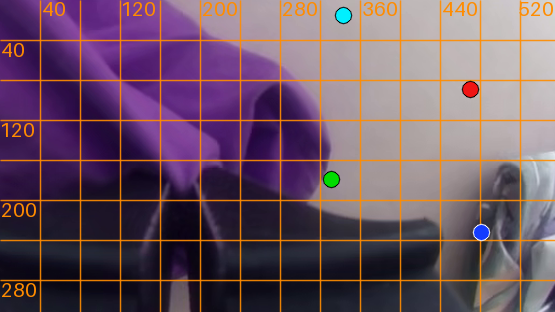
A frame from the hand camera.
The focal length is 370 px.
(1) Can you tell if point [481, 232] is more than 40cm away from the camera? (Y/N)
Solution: N.
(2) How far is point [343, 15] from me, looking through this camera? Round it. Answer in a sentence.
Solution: The camera is 17cm from point [343, 15].
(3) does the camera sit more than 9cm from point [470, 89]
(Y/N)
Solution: Y.
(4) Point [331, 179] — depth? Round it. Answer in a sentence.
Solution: It's 18cm away.
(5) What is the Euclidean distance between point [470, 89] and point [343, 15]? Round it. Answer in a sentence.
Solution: I get 9cm.
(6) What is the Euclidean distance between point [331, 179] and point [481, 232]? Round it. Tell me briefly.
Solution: Around 11cm, point to point.
